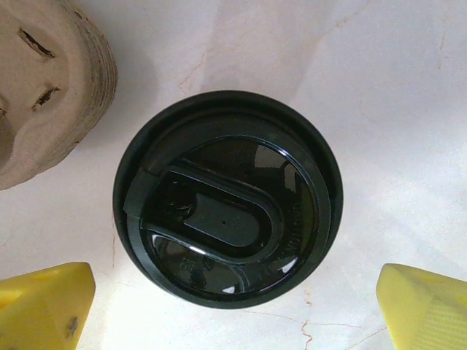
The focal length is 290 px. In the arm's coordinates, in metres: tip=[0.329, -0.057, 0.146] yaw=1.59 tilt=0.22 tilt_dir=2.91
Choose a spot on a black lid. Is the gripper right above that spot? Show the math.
Black lid: at (228, 198)
Going straight down, the gripper lands at: (234, 264)
Error right in the image ~ -0.003 m
Error up in the image ~ 0.024 m
Image right, in the arm's axes = (cos(yaw), sin(yaw)) = (cos(1.59), sin(1.59)) = (-0.019, 1.000)
Image up, in the arm's axes = (-sin(yaw), cos(yaw)) = (-1.000, -0.019)
Move = error right * image right + error up * image up = -0.003 * (-0.019, 1.000) + 0.024 * (-1.000, -0.019) = (-0.024, -0.003) m
New position = tip + move = (0.329, -0.057) + (-0.024, -0.003) = (0.305, -0.060) m
Distance to move = sqrt((-0.024)**2 + (-0.003)**2) = 0.024 m
Lined up (within 0.02 m)? 0.024 >= 0.02, so no
